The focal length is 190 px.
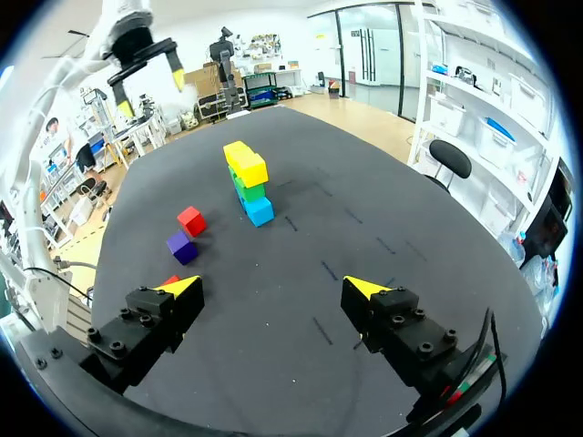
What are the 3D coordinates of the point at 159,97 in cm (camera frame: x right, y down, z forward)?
(-234.5, -225.5, 275.5)

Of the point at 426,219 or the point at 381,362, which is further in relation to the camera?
the point at 426,219

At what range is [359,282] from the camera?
91 millimetres

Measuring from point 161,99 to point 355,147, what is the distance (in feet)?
13.222

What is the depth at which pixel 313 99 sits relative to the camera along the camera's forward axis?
3.629 meters

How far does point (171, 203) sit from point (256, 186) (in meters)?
0.205

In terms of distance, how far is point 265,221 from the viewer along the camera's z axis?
0.277 metres

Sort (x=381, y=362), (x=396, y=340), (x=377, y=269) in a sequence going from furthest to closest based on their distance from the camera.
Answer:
(x=377, y=269), (x=381, y=362), (x=396, y=340)

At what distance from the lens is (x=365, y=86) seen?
308.5 centimetres

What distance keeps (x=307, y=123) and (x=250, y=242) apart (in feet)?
1.480

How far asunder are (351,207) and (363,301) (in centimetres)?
22.1

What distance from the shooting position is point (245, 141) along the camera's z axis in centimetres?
50.1

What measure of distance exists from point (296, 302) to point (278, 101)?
4.368 m

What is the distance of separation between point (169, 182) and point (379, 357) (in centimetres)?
50.3

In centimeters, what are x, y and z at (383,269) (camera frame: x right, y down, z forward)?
(12.6, 7.0, 20.0)

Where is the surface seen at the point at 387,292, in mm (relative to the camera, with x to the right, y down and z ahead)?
(49, 37, 72)

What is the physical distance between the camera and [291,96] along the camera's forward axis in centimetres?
387.2

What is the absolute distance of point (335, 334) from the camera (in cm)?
15.8

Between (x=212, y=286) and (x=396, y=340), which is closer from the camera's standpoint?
(x=396, y=340)

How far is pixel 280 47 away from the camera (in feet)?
10.717

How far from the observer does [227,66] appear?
6.084 feet

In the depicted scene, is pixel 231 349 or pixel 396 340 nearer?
pixel 396 340

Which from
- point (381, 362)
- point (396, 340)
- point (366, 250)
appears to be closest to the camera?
point (396, 340)
